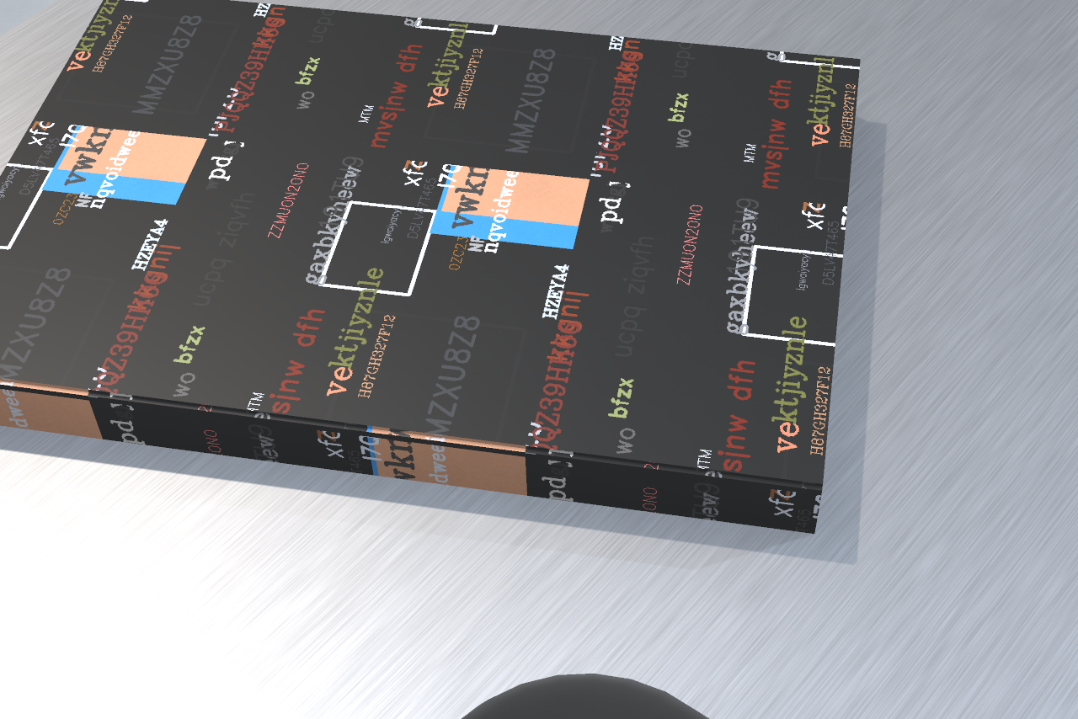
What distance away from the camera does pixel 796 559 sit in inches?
13.97

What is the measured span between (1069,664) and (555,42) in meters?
0.212

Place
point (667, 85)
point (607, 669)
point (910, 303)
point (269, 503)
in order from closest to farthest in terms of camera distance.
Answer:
point (607, 669)
point (269, 503)
point (910, 303)
point (667, 85)

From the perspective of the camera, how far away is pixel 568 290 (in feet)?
1.268

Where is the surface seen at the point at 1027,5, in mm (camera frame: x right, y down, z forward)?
(142, -103, 481)

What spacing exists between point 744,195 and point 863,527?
9.2cm

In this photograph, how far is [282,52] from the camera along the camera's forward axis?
448mm

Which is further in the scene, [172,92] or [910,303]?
[172,92]

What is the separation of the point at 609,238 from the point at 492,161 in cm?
4.0

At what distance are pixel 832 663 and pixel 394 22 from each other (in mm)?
219

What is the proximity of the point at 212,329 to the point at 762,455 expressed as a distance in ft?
0.423

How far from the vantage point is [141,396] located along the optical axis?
0.368 metres

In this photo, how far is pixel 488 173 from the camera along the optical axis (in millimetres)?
414

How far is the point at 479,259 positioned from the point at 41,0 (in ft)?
2.069

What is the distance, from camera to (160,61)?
1.466ft

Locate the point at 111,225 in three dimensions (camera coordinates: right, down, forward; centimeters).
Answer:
(-10.5, -3.3, 40.5)

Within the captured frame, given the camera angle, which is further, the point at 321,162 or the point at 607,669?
the point at 321,162

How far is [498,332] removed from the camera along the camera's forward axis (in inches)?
14.88

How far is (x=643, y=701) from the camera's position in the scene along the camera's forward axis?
0.872 ft

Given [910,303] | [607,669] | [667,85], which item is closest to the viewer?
[607,669]

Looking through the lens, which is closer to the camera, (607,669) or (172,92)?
(607,669)

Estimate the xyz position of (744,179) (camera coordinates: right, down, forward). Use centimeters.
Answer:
(5.1, -4.5, 41.0)

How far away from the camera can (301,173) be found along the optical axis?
0.416 metres
